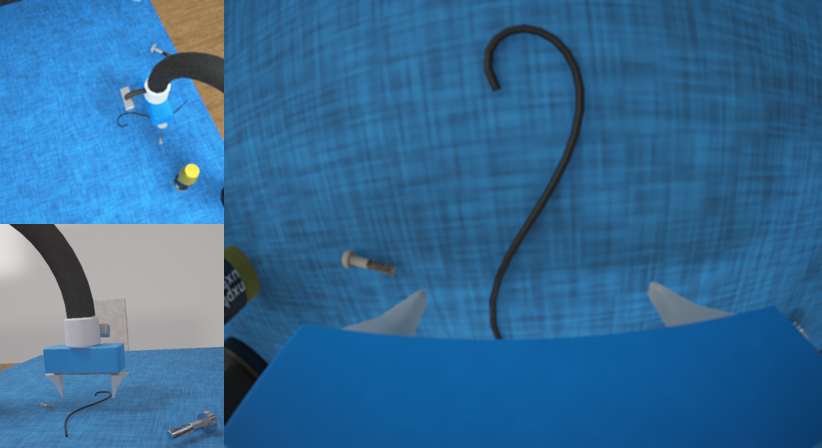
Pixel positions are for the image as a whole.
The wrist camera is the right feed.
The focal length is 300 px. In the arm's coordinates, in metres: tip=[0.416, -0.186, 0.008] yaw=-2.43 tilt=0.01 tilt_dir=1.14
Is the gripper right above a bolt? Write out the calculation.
Bolt: at (365, 262)
Going straight down, the gripper lands at: (537, 266)
Offset right in the picture ~ -0.084 m
Offset up in the picture ~ 0.007 m
Picture right, in the arm's axes = (cos(yaw), sin(yaw)) = (cos(-2.43), sin(-2.43)) = (-0.757, -0.653)
Picture up, in the arm's axes = (-sin(yaw), cos(yaw)) = (0.653, -0.757)
Move = offset right * picture right + offset up * picture up = -0.084 * (-0.757, -0.653) + 0.007 * (0.653, -0.757) = (0.068, 0.050) m
Target = tip + move = (0.416, -0.186) + (0.068, 0.050) = (0.484, -0.136) m
Length of the move = sqrt(0.068**2 + 0.050**2) = 0.084 m
Lined up (within 0.02 m)? 0.084 >= 0.02, so no
